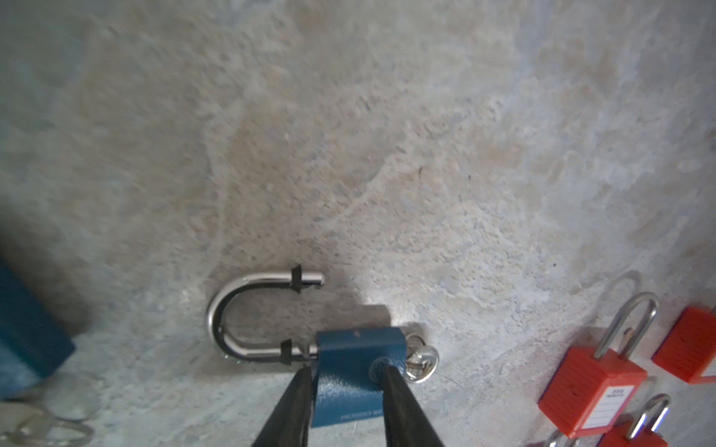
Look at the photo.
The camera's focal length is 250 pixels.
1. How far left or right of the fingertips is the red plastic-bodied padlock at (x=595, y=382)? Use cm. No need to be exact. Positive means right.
14
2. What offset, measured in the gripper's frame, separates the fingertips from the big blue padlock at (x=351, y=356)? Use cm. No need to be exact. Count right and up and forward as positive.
[0, 1, 0]
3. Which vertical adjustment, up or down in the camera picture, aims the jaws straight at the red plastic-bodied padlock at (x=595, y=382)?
down
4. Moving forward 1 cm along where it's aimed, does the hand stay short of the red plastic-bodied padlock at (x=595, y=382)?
Yes.
